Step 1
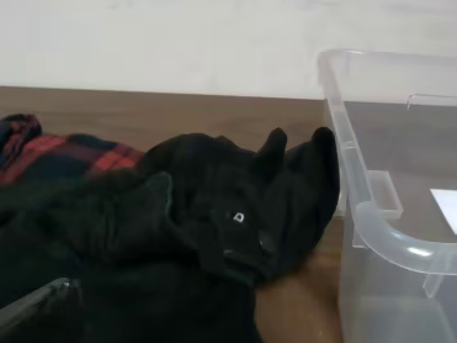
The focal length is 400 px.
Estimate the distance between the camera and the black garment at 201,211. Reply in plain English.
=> Its depth is about 292 mm.
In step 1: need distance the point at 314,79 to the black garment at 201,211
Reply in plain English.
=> Around 382 mm.
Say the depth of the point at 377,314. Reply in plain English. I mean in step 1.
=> Somewhere near 212 mm.
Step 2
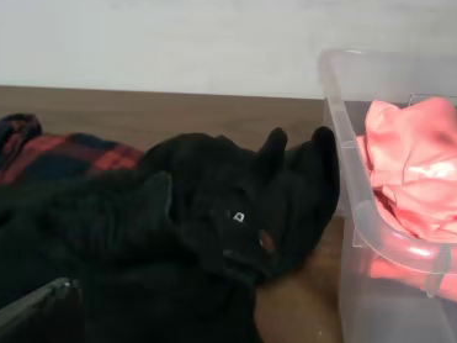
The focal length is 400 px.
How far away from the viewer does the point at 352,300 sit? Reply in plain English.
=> It's 253 mm away.
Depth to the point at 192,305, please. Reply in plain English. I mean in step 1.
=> The point at 192,305 sits about 242 mm away.
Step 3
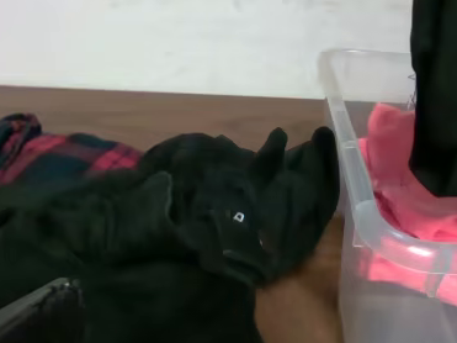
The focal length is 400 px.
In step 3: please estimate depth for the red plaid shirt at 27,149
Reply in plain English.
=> Its depth is about 377 mm.
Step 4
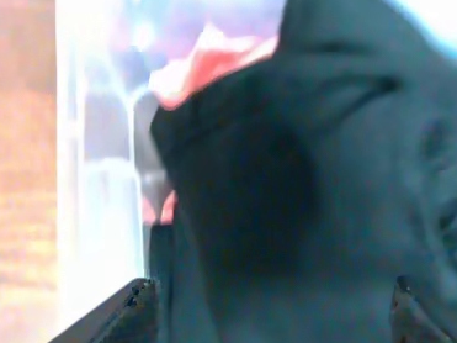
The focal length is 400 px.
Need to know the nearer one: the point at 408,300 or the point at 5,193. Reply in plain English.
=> the point at 408,300
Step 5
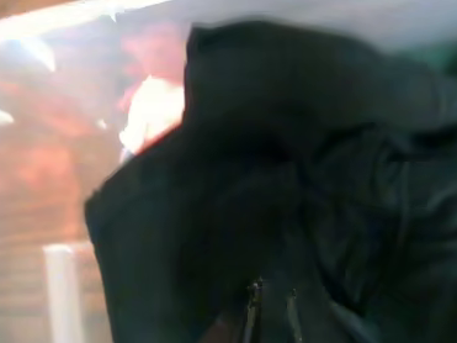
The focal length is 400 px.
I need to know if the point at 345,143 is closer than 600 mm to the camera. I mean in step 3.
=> yes
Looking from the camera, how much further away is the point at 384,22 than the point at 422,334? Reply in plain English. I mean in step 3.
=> The point at 384,22 is farther by 339 mm.
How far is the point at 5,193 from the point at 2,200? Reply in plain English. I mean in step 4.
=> approx 5 mm
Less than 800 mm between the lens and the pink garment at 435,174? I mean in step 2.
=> yes
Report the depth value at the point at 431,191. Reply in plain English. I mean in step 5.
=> The point at 431,191 sits about 196 mm away.
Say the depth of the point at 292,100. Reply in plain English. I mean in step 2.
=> That's 610 mm.
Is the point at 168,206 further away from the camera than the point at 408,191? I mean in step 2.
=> no
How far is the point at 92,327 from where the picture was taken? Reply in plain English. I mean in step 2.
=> Close to 221 mm.
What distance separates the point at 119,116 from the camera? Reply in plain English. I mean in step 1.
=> About 550 mm.
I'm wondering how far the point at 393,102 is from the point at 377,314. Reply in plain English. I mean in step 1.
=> Approximately 247 mm.
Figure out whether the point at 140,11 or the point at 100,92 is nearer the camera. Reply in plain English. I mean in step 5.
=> Looks like the point at 140,11.
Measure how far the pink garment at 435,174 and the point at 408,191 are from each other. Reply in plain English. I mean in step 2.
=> Roughly 43 mm in a straight line.
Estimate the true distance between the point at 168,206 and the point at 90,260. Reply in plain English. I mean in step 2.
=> roughly 56 mm
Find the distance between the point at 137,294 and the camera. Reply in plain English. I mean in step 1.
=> It's 242 mm away.
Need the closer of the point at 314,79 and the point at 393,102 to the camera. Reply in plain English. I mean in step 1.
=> The point at 393,102 is closer.
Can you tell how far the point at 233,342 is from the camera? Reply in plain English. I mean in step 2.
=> About 228 mm.
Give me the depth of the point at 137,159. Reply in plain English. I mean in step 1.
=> The point at 137,159 sits about 384 mm away.
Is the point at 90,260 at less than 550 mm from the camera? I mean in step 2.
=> yes
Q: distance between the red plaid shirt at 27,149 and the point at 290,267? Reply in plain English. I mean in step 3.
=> Just about 257 mm.
